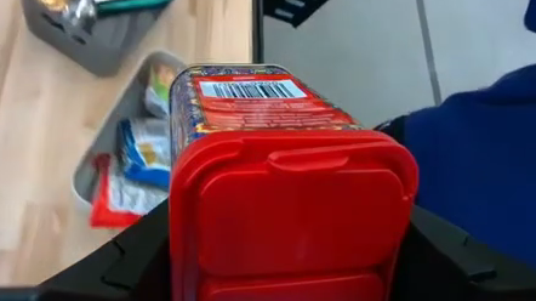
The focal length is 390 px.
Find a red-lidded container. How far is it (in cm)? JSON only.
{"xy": [292, 181], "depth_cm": 6.8}
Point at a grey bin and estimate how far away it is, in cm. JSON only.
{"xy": [98, 45], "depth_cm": 42.7}
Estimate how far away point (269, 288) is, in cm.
7.4
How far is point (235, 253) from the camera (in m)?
0.070
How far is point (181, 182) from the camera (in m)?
0.067
